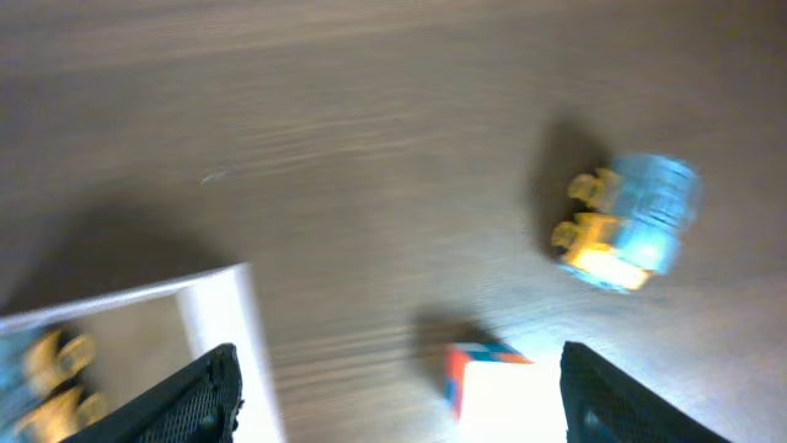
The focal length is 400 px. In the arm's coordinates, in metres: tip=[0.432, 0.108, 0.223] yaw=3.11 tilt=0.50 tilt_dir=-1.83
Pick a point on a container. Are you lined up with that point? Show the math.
Container: pixel (234, 321)
Going straight down, the gripper lands at: (356, 278)
Error right in the picture ≈ -0.095 m
Error up in the picture ≈ -0.034 m
Picture right, in the arm's axes = (cos(yaw), sin(yaw)) = (cos(3.11), sin(3.11)) = (-1.000, 0.032)
Picture up, in the arm's axes = (-sin(yaw), cos(yaw)) = (-0.032, -1.000)
Move = error right × picture right + error up × picture up = -0.095 × (-1.000, 0.032) + (-0.034) × (-0.032, -1.000) = (0.096, 0.031) m
Goal = tip + move = (0.432, 0.108) + (0.096, 0.031) = (0.528, 0.139) m
Distance to move = √(0.096² + 0.031²) = 0.101 m
Lined up (within 0.02 m)? 0.101 ≥ 0.02, so no
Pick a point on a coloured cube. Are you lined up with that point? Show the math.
Coloured cube: pixel (493, 382)
Going straight down, the gripper lands at: (356, 278)
Error right in the picture ≈ 0.097 m
Error up in the picture ≈ -0.070 m
Picture right, in the arm's axes = (cos(yaw), sin(yaw)) = (cos(3.11), sin(3.11)) = (-1.000, 0.032)
Picture up, in the arm's axes = (-sin(yaw), cos(yaw)) = (-0.032, -1.000)
Move = error right × picture right + error up × picture up = 0.097 × (-1.000, 0.032) + (-0.070) × (-0.032, -1.000) = (-0.095, 0.073) m
Goal = tip + move = (0.432, 0.108) + (-0.095, 0.073) = (0.337, 0.181) m
Distance to move = √((-0.095)² + 0.073²) = 0.120 m
Lined up (within 0.02 m)? 0.120 ≥ 0.02, so no
